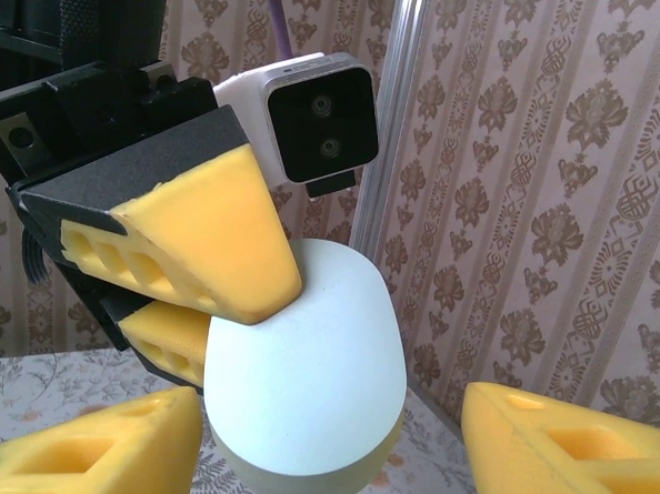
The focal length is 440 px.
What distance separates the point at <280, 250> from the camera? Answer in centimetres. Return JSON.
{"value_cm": 9.3}

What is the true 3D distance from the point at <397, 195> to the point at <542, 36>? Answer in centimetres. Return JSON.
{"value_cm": 33.9}

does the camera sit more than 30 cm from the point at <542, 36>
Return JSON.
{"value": true}

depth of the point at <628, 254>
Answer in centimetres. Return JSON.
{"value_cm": 43.7}

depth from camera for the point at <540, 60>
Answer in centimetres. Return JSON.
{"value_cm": 52.8}

